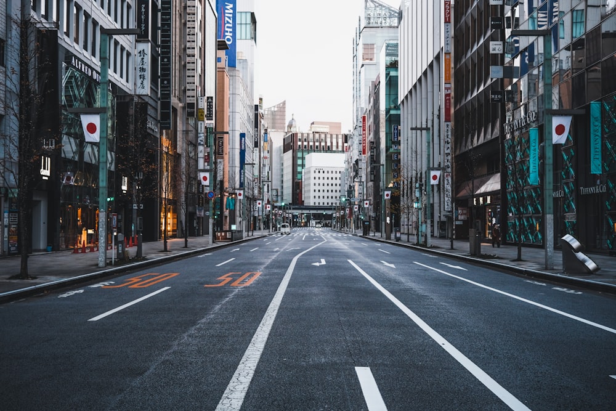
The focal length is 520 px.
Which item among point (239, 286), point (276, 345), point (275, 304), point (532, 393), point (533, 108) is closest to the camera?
point (532, 393)

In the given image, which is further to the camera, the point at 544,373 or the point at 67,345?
the point at 67,345

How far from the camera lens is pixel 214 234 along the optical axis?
5122 cm

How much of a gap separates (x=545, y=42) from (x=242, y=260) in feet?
48.5

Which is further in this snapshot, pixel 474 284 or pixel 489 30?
pixel 489 30

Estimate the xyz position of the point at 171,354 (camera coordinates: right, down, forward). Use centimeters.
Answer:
(-167, 182, 634)

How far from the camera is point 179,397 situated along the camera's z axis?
4.73 m

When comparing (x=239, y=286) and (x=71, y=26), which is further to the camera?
(x=71, y=26)

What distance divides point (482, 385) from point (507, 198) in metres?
36.5

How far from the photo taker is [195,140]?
60.6 metres

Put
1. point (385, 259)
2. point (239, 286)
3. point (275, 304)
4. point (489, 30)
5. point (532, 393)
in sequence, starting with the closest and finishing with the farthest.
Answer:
point (532, 393), point (275, 304), point (239, 286), point (385, 259), point (489, 30)

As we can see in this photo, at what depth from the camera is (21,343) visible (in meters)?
6.99

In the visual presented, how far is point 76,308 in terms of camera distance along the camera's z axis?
1003cm

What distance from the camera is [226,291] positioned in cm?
1231

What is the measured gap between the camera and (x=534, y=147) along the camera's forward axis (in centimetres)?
3325

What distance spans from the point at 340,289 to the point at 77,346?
6.90m

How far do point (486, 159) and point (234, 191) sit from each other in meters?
39.2

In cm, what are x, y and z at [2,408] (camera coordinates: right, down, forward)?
(-264, 175, 446)

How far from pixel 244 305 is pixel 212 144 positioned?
1365 inches

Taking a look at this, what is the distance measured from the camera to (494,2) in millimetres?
38531

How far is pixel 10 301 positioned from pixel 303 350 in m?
7.85

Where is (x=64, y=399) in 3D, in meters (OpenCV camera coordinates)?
(-2.21, 1.77, 4.71)

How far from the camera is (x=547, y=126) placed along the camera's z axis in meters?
17.6
